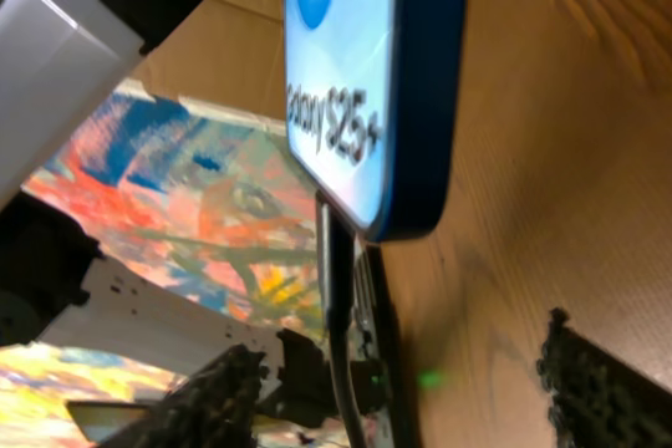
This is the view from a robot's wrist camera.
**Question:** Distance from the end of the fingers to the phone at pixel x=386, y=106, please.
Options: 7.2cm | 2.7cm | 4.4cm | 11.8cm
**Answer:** 7.2cm

